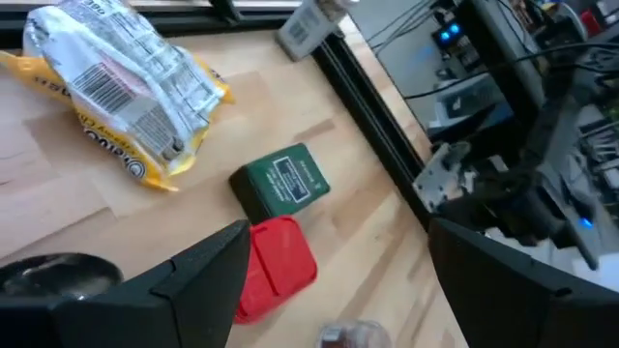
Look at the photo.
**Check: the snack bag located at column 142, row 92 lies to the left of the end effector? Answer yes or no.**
Yes.

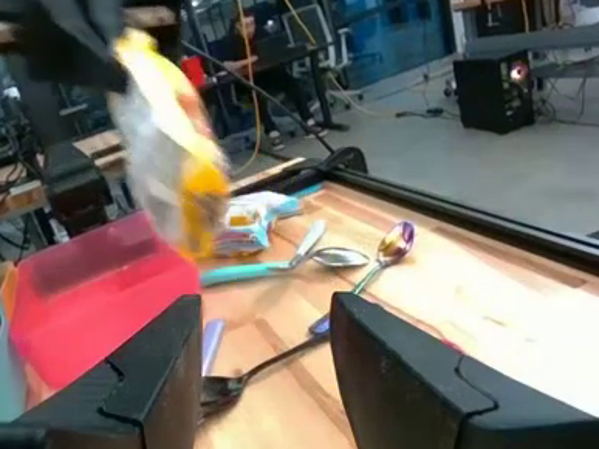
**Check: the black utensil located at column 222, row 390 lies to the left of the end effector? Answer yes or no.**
Yes.

